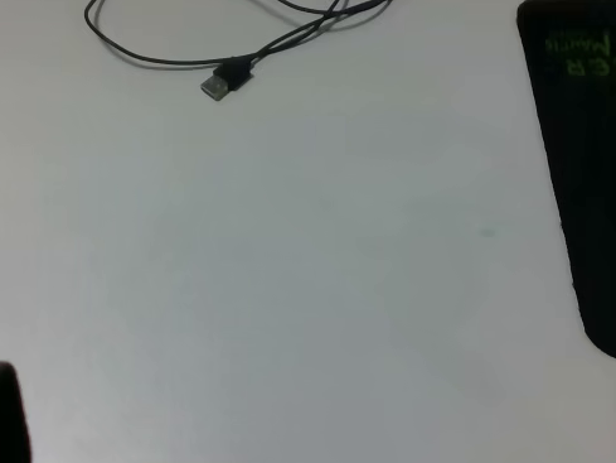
[request] Point (571,236) — depth?
[a] 239 millimetres
[b] 405 millimetres
[c] 688 millimetres
[reply] [b]
[request] what is distance of point (64,167) to the camera
[a] 738 millimetres
[b] 426 millimetres
[c] 246 millimetres
[reply] [b]
[request] I want to know how far point (180,199) is from point (485,104).
[a] 92 millimetres
[b] 188 millimetres
[reply] [b]
[request] closest to cam between point (38,399) and point (321,201)?
[a] point (38,399)
[b] point (321,201)
[reply] [a]
[request] Checking: how far is point (501,86) from my camera right now?
[a] 1561 millimetres
[b] 461 millimetres
[c] 848 millimetres
[d] 250 millimetres
[reply] [b]
[request] Give me the depth of point (180,199).
[a] 1288 millimetres
[b] 606 millimetres
[c] 416 millimetres
[d] 883 millimetres
[reply] [c]
[request] For this image, determine the depth of point (485,104).
[a] 891 millimetres
[b] 454 millimetres
[reply] [b]
